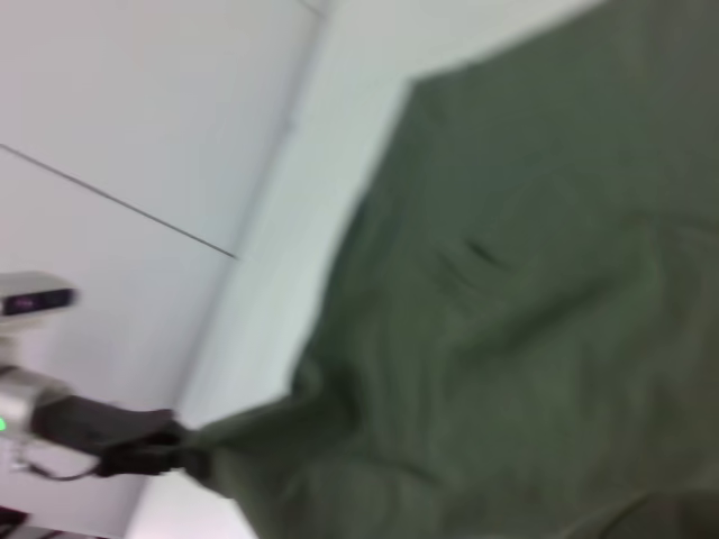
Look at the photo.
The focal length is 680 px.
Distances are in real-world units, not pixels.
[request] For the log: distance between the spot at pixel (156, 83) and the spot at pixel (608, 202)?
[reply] 716 millimetres.
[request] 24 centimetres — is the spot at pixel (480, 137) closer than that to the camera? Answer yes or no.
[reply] No.
